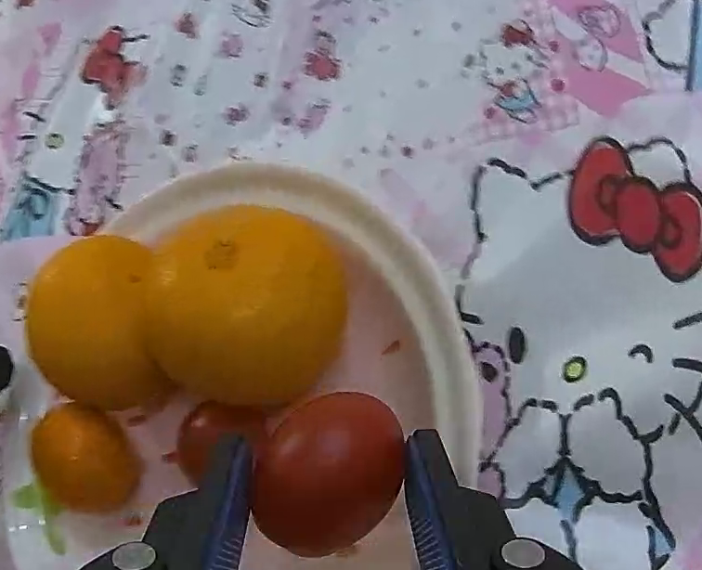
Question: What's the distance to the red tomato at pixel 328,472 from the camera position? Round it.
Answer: 11 cm

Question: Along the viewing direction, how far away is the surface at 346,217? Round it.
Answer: 18 cm

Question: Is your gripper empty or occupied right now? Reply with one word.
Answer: Occupied

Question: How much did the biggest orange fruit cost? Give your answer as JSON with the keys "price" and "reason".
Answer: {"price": null, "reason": "I can't tell what it cost, as no price is shown in the photo."}

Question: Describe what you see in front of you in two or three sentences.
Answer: A round, light-rimmed plate holds orange fruits of different sizes and a small red one, and another red, tomato-like fruit is between my gripper's fingers. The plate sits on a pale cloth printed with pink patterns and white cartoon cats, the largest wearing a red bow.

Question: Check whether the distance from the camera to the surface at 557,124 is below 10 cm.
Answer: no

